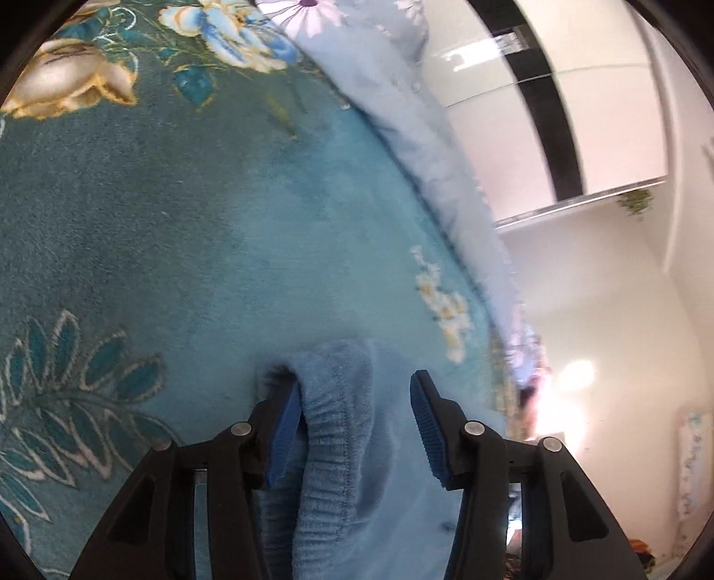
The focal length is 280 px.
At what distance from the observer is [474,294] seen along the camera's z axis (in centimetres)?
56.1

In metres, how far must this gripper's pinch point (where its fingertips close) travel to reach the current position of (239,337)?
0.059

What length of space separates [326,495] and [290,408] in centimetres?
5.1

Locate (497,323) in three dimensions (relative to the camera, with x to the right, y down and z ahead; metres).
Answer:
(0.366, 0.043, 0.639)

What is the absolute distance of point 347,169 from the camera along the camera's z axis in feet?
0.823

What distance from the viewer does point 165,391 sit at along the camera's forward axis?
8.5 cm

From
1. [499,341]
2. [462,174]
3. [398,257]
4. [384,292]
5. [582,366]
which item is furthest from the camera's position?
[582,366]

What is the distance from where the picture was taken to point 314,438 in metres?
0.119

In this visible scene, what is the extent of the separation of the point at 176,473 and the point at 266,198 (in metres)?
0.154

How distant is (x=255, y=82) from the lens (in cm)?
16.6

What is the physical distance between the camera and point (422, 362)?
28.7 cm

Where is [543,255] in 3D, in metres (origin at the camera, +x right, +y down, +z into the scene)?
(2.251, -0.618, 2.689)

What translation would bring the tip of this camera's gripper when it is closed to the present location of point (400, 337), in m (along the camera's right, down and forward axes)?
(0.043, -0.006, 0.128)

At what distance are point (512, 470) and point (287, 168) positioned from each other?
21.5 cm

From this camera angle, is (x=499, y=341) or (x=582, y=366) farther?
(x=582, y=366)

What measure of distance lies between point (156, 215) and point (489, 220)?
0.812 metres

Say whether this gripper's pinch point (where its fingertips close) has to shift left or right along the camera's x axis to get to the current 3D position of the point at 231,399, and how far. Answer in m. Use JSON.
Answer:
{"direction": "left", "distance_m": 0.055}

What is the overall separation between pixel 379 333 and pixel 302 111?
0.222 m

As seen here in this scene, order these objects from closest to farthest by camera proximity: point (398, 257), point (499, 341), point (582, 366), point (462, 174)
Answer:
point (398, 257) → point (462, 174) → point (499, 341) → point (582, 366)

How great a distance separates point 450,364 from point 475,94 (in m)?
1.641

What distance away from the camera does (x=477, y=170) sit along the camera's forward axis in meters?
1.565

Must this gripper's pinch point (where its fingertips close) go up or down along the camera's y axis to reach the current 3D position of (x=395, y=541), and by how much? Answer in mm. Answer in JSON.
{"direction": "down", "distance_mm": 159}

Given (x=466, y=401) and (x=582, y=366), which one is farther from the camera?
(x=582, y=366)

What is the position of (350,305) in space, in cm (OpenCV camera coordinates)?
(-0.4, -0.1, 20.3)

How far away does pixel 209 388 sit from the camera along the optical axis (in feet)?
0.335

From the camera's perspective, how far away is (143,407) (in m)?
0.076

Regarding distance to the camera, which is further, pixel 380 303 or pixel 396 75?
pixel 396 75
